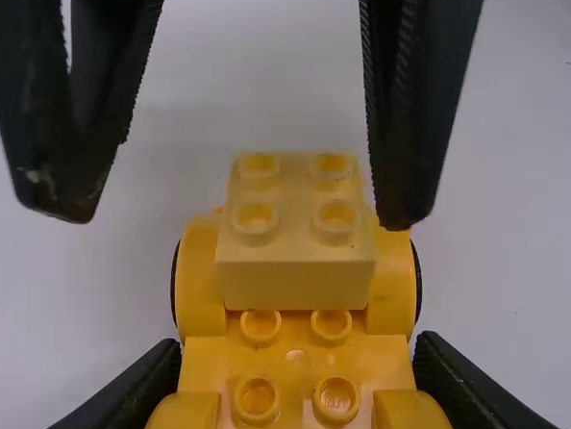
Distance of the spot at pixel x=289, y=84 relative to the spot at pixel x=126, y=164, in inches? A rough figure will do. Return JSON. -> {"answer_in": 4}
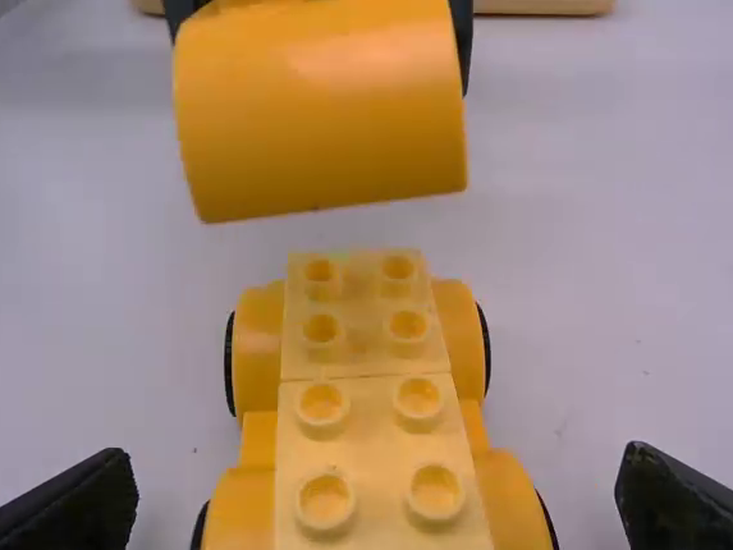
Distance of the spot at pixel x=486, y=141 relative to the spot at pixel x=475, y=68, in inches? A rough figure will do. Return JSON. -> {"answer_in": 4}
